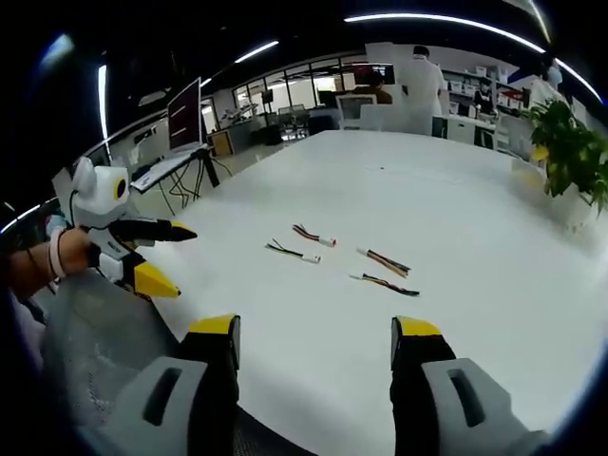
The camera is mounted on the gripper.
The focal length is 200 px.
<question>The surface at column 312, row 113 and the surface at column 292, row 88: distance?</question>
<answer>Roughly 178 cm.</answer>
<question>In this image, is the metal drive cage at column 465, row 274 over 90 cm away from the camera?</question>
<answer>Not in this picture.</answer>
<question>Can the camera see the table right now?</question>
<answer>Yes.</answer>
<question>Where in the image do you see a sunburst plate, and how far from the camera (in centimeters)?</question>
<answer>Not in this picture.</answer>
